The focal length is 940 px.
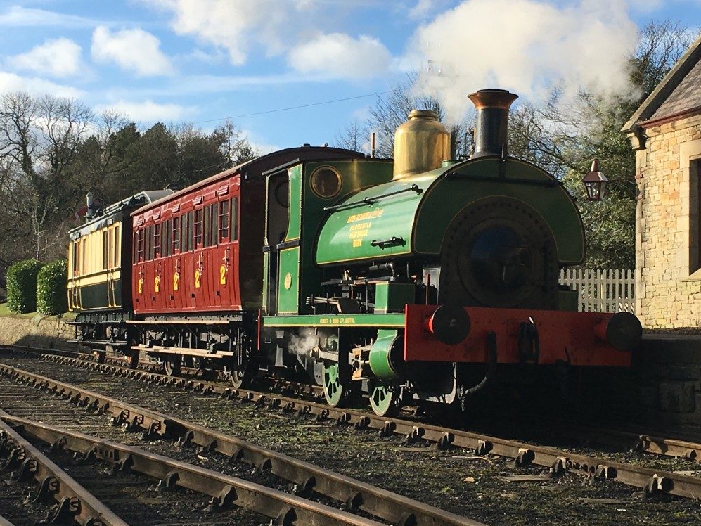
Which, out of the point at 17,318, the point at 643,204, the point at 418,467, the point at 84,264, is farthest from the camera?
the point at 17,318

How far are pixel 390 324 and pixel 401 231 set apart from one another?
91cm

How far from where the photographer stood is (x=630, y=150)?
2495 cm

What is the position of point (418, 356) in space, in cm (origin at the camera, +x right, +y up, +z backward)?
(59, -81, -820)

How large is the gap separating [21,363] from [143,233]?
15.8 ft

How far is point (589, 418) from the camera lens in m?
9.97

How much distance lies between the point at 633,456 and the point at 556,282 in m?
2.19

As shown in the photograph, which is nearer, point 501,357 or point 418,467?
point 418,467

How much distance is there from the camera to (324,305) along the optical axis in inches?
422

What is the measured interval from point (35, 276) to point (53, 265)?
4014 mm

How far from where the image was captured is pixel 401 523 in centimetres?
489

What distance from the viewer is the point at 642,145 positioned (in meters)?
16.4

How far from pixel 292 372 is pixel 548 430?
5643mm

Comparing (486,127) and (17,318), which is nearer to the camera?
(486,127)

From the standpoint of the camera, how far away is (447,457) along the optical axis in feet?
24.5

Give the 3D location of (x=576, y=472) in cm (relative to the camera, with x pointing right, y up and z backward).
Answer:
(159, -147, -662)

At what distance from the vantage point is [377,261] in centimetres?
965

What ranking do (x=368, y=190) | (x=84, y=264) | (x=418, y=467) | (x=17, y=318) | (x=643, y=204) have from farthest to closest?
1. (x=17, y=318)
2. (x=84, y=264)
3. (x=643, y=204)
4. (x=368, y=190)
5. (x=418, y=467)

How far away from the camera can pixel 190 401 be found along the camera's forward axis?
12.2 meters

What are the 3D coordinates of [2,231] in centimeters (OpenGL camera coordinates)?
(-1820, 167, -4926)

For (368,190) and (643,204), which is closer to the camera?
(368,190)

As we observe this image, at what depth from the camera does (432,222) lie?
28.6 feet

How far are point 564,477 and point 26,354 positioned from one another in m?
19.7
